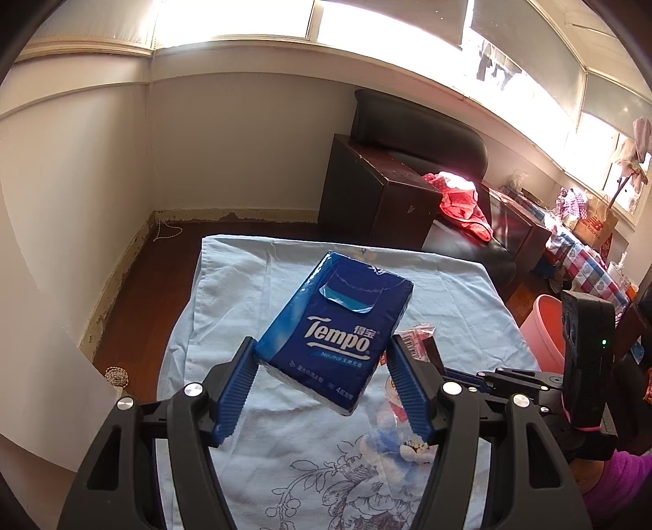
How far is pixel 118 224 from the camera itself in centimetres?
78.8

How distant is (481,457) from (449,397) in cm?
23.0

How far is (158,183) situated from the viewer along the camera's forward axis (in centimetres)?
105.3

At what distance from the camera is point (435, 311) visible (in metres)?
0.351

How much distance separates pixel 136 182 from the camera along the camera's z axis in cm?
87.7

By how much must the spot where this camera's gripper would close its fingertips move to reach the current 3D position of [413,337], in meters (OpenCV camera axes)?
(0.077, 0.017, 0.072)

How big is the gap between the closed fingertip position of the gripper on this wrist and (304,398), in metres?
0.125

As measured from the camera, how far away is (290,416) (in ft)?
0.672

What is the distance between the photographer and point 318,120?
3.410ft

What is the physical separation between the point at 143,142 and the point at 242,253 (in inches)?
42.41

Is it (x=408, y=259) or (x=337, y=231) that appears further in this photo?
(x=337, y=231)

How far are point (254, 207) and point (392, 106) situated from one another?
89.5cm

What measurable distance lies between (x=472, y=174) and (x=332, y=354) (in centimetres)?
142.9

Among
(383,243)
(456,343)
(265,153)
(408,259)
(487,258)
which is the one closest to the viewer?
(456,343)

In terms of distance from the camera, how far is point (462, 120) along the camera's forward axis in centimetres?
108.7

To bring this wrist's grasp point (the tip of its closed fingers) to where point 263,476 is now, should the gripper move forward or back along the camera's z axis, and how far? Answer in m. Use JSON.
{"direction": "forward", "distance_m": 0.024}

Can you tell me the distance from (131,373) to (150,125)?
3.572 ft

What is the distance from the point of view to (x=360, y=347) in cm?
10.6

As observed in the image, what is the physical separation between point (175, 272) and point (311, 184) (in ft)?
2.712

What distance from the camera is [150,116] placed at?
0.797 m

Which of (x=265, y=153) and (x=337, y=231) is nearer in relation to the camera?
(x=337, y=231)

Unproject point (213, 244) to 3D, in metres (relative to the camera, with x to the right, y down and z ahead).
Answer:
(-0.161, -0.047, 0.341)

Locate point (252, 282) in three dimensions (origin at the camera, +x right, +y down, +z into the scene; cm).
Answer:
(-9.5, 0.7, 32.6)

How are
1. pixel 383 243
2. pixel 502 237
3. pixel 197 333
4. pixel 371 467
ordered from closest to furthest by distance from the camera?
pixel 371 467 → pixel 197 333 → pixel 383 243 → pixel 502 237

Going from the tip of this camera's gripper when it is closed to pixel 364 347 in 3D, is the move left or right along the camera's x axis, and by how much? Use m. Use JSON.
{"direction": "right", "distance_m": 0.018}

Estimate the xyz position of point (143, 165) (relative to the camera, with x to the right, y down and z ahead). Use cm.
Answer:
(-87.7, -54.4, 90.2)
